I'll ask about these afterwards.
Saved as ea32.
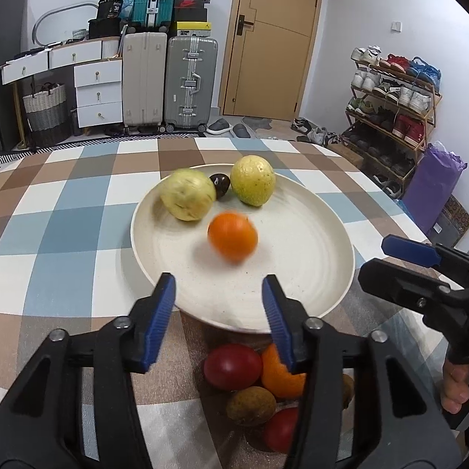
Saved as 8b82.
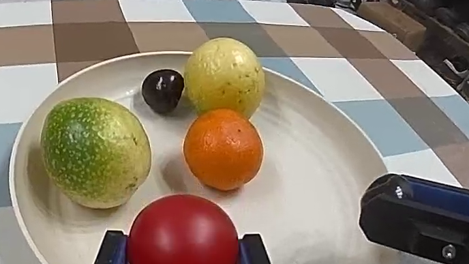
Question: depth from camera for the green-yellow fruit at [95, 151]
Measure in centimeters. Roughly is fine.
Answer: Roughly 20 centimetres.

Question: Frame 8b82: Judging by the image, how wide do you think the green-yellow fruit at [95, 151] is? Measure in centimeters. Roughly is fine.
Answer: Roughly 6 centimetres.

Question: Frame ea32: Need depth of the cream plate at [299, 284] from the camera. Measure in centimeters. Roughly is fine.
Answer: Roughly 20 centimetres.

